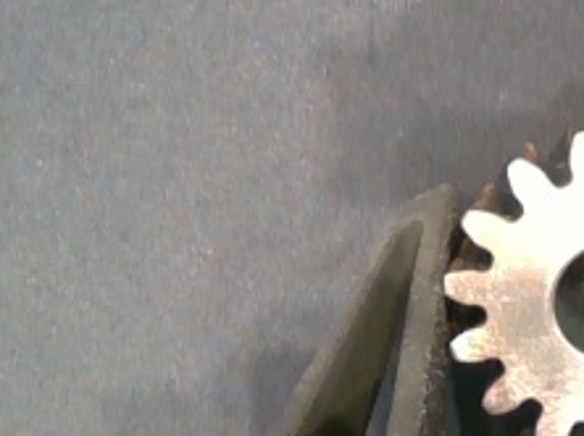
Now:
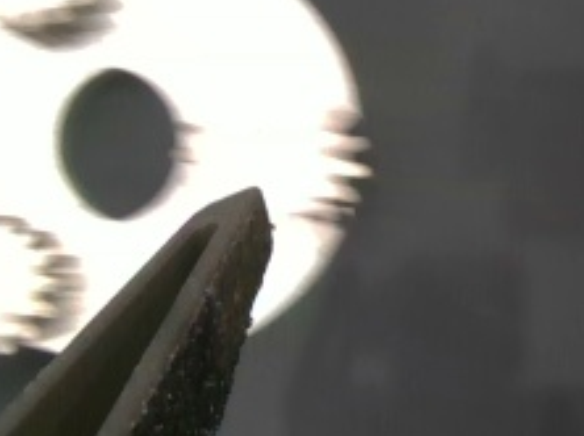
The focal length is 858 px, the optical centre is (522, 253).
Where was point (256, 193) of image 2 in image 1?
moved
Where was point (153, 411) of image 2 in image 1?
on the gripper
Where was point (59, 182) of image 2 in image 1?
out of view
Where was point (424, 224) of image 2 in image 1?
out of view
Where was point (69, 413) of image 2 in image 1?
on the gripper
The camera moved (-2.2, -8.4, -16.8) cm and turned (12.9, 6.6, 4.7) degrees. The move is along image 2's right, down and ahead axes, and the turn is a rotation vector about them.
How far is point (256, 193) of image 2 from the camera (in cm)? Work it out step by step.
Same point in image 1: it moved, so can't triangulate
Depth ≈ 12.4 cm
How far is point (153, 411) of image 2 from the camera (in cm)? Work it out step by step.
Same point in image 1: it moves with the camera, so can't triangulate
Depth ≈ 8.7 cm
